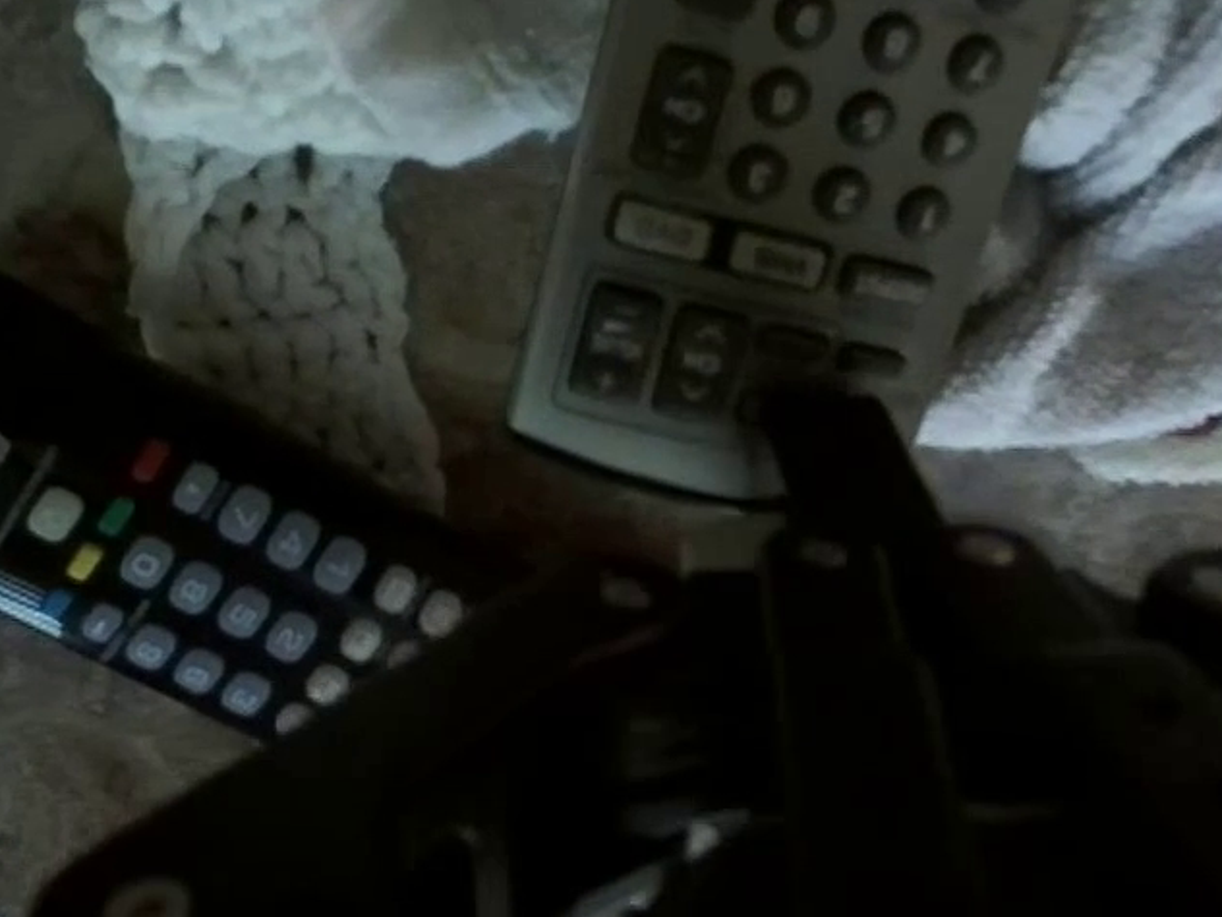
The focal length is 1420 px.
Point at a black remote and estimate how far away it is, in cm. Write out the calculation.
Position in the image: (99, 498)
Endpoints: (101, 661), (241, 411)
Apparent size = √((241 - 101)² + (661 - 411)²) = 287 px
True size ≈ 4.6 cm
Depth = focal length × true size / apparent size = 1420 × 4.6 / 287 = 22.8 cm
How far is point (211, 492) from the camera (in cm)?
21.2
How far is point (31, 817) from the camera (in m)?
0.281
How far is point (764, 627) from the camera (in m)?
0.117
